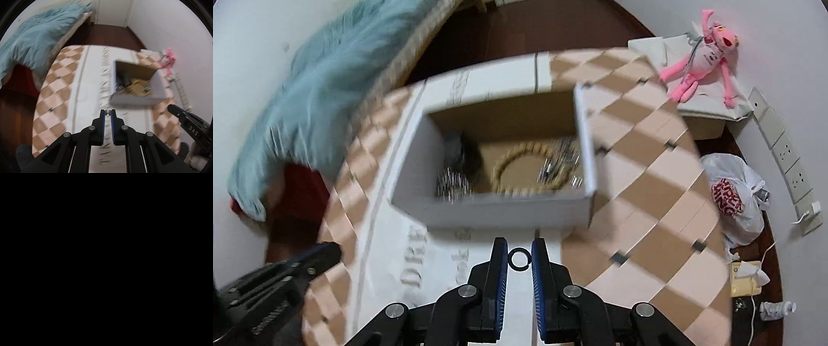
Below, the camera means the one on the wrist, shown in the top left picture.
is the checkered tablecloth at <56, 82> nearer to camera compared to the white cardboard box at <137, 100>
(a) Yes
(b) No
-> b
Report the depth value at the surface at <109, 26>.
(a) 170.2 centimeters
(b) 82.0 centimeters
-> a
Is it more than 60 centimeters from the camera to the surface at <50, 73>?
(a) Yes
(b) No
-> b
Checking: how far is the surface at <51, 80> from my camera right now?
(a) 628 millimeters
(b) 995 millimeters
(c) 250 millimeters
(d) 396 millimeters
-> c
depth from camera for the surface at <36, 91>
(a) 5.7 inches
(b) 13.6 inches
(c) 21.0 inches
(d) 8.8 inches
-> b
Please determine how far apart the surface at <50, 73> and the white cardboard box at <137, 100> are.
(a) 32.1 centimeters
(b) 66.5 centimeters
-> a
